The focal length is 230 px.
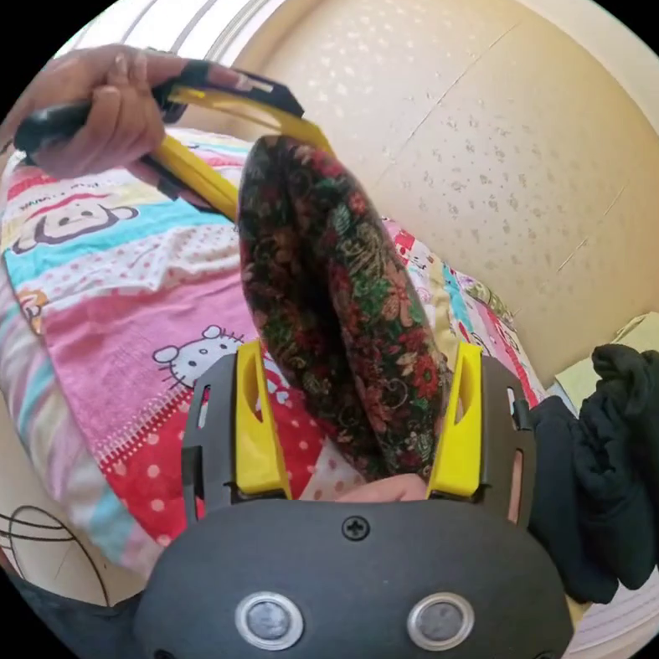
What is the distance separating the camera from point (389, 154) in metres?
1.332

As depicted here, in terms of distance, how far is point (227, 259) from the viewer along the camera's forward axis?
297mm

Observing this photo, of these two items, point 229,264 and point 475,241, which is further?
point 475,241

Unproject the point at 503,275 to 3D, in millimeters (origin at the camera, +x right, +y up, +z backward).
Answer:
(1234, 415, -1373)

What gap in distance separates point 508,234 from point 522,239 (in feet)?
0.373

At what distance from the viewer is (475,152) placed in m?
1.113

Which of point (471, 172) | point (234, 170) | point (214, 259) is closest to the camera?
point (214, 259)

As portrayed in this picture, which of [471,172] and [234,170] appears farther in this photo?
[471,172]

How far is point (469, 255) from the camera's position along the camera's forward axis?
142.6 centimetres

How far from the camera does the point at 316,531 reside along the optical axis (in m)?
0.041

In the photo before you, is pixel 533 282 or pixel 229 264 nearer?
pixel 229 264

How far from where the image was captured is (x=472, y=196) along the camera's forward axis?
124.9cm

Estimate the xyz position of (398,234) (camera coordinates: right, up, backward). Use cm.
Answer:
(40.4, 57.7, -132.3)

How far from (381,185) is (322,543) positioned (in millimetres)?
1798

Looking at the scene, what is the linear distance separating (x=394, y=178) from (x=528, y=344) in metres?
1.646

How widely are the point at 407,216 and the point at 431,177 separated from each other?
32.8cm

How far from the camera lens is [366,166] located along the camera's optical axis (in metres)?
1.424

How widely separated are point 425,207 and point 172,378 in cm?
170.8

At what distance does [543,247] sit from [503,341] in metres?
0.940

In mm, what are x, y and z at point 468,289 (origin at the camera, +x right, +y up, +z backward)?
(822, 253, -1239)

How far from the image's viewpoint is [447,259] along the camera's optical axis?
1500 millimetres

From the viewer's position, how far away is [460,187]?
1.256m

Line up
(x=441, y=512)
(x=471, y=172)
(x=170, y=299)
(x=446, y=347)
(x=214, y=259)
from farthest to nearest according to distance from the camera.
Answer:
1. (x=471, y=172)
2. (x=446, y=347)
3. (x=214, y=259)
4. (x=170, y=299)
5. (x=441, y=512)
